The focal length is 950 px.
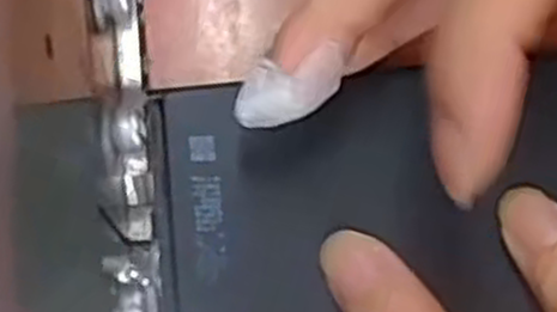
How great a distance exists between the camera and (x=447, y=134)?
13.9 centimetres

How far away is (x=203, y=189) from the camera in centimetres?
18.7

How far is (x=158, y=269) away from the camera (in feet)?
0.61

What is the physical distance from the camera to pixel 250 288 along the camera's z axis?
0.601ft

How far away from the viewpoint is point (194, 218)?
186mm

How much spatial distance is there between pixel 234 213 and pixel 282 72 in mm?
34

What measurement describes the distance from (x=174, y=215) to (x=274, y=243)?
2.0 centimetres

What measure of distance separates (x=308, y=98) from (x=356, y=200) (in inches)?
1.20

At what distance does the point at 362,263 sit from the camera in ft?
0.58

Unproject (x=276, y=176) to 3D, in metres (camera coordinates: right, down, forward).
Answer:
(-0.001, 0.004, 0.189)

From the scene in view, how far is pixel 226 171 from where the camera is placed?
0.19 meters

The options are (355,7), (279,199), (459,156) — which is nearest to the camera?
(459,156)

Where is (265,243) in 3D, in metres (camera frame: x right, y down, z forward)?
(-0.003, 0.017, 0.185)

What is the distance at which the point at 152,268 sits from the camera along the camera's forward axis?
0.19 m

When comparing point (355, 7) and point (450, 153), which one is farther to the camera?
point (355, 7)

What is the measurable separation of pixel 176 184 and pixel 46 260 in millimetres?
66

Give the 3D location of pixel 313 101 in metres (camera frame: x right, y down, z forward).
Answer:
(0.006, -0.010, 0.169)

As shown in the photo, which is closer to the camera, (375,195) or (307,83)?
(307,83)

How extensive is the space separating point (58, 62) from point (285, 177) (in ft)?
0.21

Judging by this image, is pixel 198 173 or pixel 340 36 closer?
pixel 340 36

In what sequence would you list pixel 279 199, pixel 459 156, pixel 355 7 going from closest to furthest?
pixel 459 156 < pixel 355 7 < pixel 279 199

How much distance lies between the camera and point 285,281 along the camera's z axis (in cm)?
18.4
